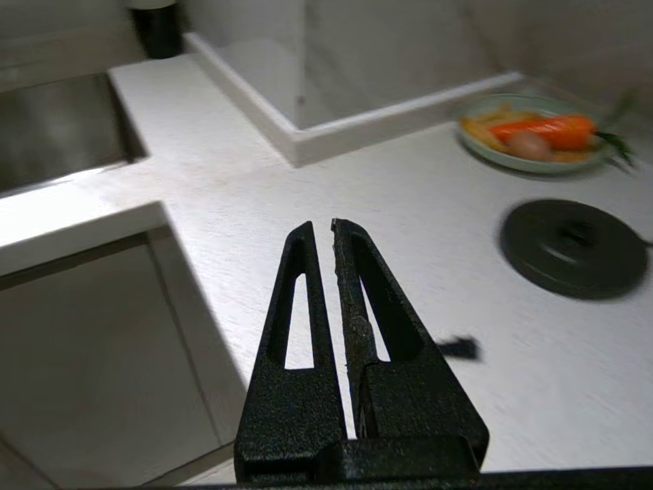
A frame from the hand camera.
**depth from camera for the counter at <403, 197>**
52.1 centimeters

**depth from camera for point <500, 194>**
52.8 centimeters

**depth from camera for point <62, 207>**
50.2 centimeters

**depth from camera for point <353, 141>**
59.3 centimeters

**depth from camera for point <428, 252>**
45.2 centimeters

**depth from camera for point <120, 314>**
61.2 centimeters

